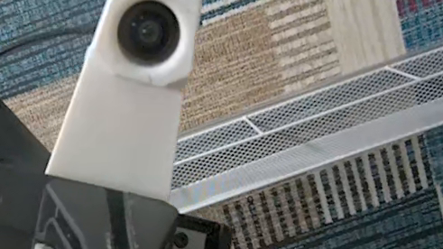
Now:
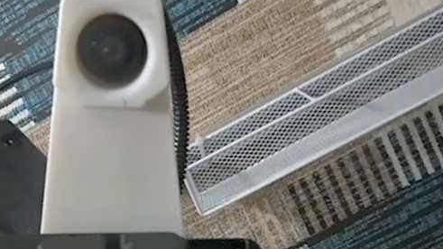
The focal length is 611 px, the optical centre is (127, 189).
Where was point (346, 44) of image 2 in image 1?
[296, 82]
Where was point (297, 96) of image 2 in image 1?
[244, 123]
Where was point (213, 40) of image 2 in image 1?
hidden
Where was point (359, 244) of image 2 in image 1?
out of view
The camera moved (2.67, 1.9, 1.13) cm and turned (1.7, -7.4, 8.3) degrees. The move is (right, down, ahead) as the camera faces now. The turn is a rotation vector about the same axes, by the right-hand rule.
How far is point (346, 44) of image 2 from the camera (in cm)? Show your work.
In image 1: (296, 82)
Lens distortion: small, but non-square pixels can throw off triangulation
Depth by eye ≈ 65.2 cm
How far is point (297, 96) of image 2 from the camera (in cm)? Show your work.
In image 1: (244, 123)
Lens distortion: small, but non-square pixels can throw off triangulation
Depth by eye ≈ 63.3 cm
